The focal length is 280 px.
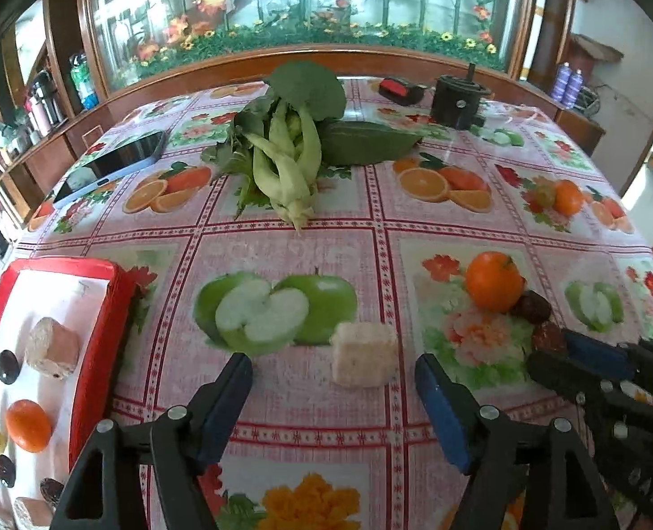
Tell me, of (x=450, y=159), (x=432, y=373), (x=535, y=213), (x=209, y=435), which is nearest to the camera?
(x=209, y=435)

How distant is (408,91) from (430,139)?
102 millimetres

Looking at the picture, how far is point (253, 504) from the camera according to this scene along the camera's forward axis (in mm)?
81

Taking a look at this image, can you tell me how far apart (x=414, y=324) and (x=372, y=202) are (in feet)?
0.30

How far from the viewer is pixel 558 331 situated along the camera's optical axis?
0.351 ft

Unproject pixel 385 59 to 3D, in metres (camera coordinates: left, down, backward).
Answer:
(-0.210, -0.777, -0.809)

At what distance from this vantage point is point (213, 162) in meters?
0.23

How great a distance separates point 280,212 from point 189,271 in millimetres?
68

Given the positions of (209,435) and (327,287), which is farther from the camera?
(327,287)

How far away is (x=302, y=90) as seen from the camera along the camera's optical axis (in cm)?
21.3

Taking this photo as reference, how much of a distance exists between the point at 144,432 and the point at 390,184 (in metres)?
0.21

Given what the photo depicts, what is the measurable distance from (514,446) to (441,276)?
0.11 meters

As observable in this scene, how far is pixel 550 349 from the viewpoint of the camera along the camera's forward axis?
0.10 metres

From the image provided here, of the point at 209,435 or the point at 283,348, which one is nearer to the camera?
the point at 209,435

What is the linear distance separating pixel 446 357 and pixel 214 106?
1.302 feet

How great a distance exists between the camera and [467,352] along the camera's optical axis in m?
0.12

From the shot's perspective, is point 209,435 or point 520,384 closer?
point 209,435

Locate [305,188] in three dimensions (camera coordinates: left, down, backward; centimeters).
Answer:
(1.3, -4.5, -15.6)

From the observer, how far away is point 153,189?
213 millimetres

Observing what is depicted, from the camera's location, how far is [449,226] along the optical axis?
0.17m

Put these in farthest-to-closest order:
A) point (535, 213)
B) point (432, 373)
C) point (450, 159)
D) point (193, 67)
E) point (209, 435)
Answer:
point (193, 67) → point (450, 159) → point (535, 213) → point (432, 373) → point (209, 435)

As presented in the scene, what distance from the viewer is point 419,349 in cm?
12.4

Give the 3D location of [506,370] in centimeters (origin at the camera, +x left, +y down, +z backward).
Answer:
(-9.5, 5.4, -11.5)
